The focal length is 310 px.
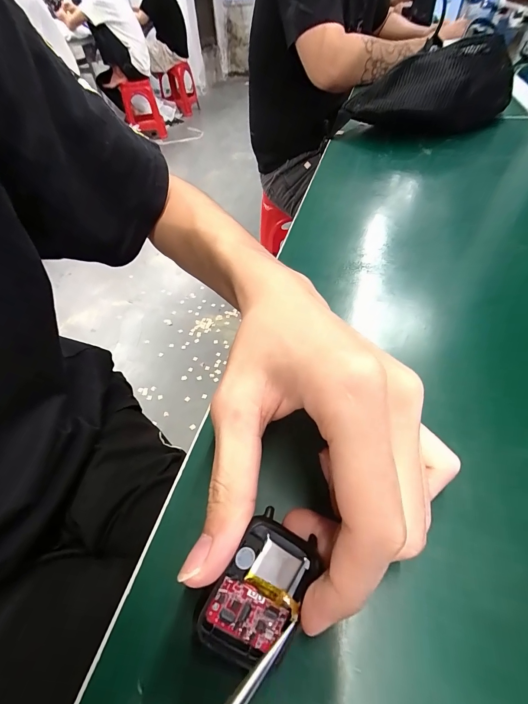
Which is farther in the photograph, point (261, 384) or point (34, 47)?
point (34, 47)

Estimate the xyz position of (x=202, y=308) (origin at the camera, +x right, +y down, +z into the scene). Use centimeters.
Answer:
(-27.8, -19.9, 139.3)

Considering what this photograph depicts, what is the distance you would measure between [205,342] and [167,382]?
0.23m

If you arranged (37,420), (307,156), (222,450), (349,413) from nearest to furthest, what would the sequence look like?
1. (349,413)
2. (222,450)
3. (37,420)
4. (307,156)

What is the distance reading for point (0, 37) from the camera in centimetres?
16.9

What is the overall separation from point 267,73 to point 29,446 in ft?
3.54

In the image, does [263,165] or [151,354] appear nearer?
[263,165]

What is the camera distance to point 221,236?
231 millimetres

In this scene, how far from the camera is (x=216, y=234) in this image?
234 mm

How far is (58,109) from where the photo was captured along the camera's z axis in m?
0.20

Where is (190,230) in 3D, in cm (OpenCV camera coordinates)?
(-6.1, -10.1, 25.4)

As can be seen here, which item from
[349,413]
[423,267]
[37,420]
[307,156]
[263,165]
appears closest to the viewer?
[349,413]

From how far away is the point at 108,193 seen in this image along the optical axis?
246mm

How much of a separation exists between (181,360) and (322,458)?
110.2cm

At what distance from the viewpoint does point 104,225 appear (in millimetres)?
255

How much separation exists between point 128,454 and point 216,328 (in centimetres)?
99.2

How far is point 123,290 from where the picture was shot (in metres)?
1.45

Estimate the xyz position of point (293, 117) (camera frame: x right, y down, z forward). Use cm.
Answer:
(8.9, -71.4, 93.1)

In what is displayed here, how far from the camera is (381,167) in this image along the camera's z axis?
399mm

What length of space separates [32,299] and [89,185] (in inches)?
3.80

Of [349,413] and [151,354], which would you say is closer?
[349,413]

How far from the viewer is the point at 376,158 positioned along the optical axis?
1.380 feet

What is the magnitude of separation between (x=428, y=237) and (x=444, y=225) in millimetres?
36
